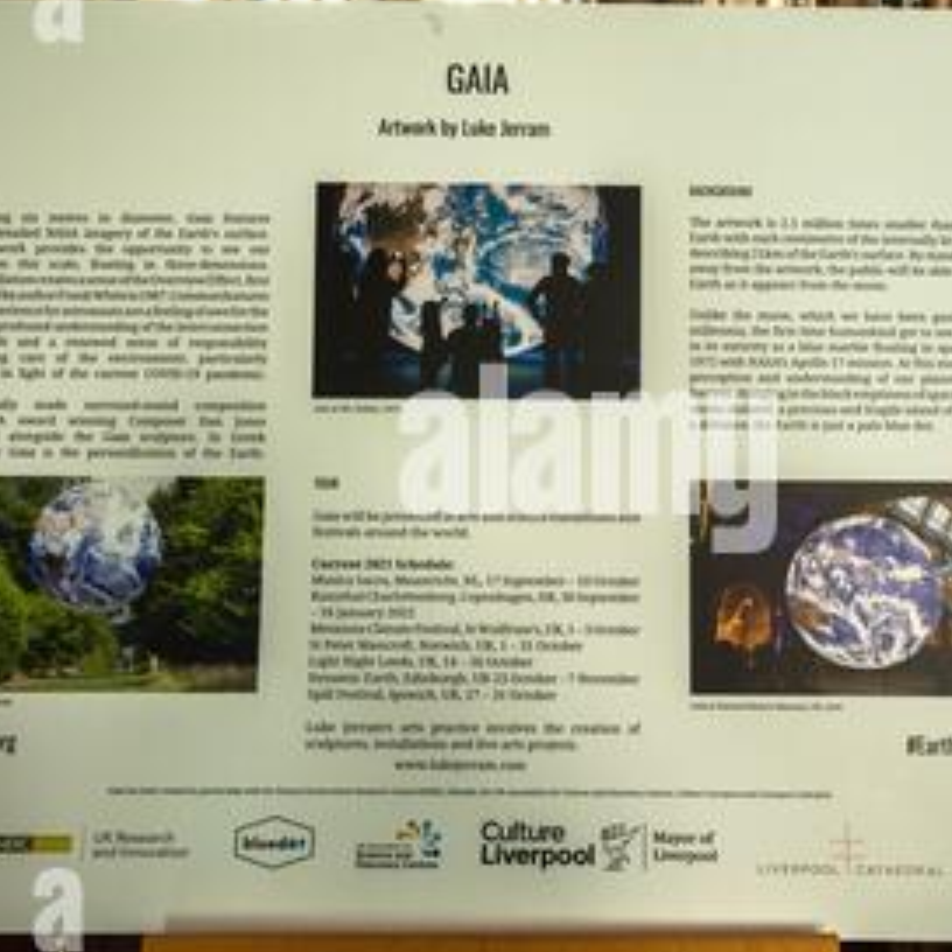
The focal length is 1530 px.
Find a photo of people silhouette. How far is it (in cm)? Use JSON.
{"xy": [477, 292], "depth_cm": 108.7}
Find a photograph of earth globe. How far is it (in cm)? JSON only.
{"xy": [96, 586], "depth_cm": 108.3}
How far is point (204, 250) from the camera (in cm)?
107.7
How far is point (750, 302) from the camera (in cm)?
108.2
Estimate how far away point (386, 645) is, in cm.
106.9
